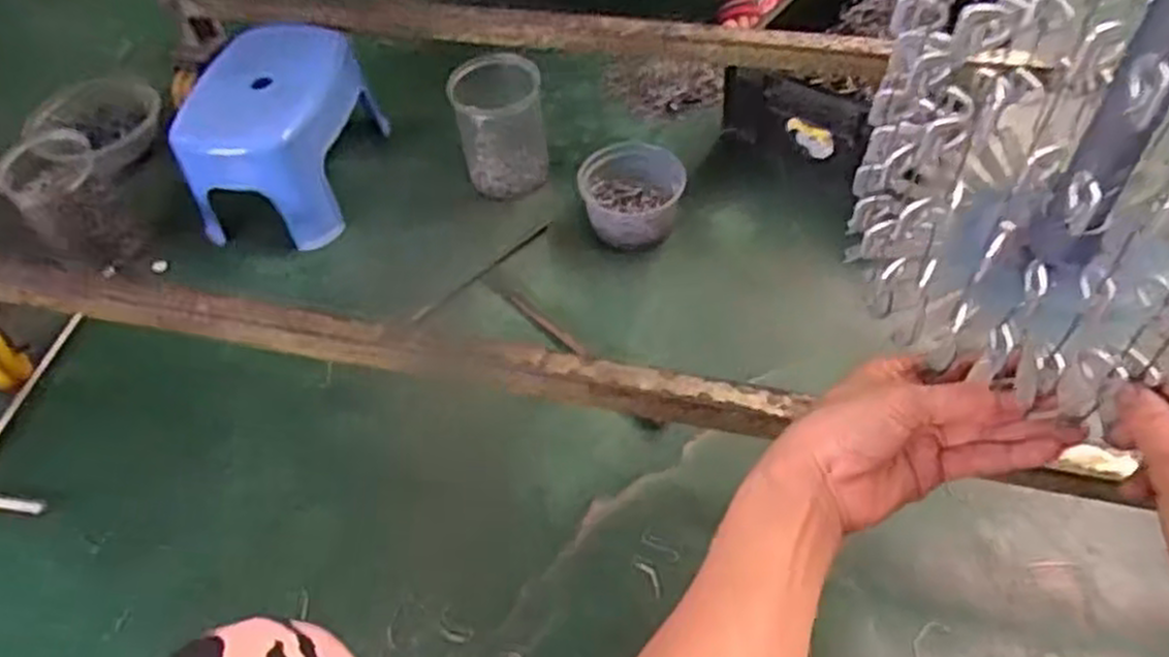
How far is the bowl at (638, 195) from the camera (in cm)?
94.4
